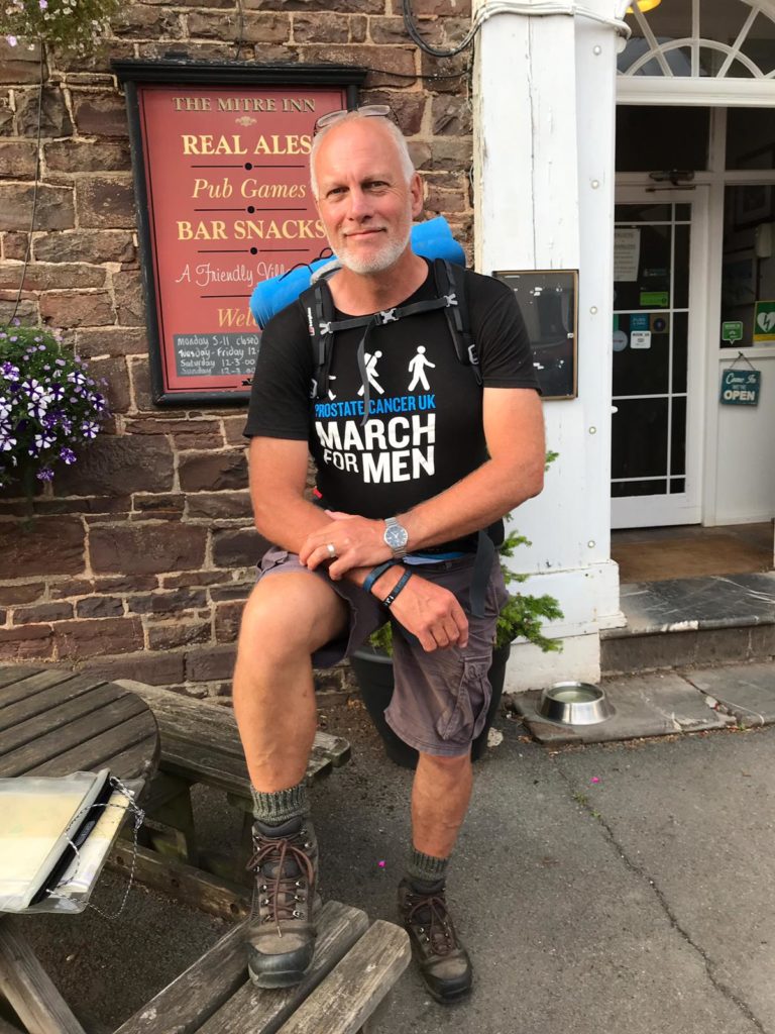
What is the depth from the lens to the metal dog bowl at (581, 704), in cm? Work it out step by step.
Edges: (539, 708), (613, 708)
Physical size across the line of sight ~ 33.6 cm
Size in the image = 613 - 539 = 74 px
Focal length ~ 810 px
Distance from the camera = focal length * physical size / size in the image = 810 * 33.6 / 74 = 367.8 cm
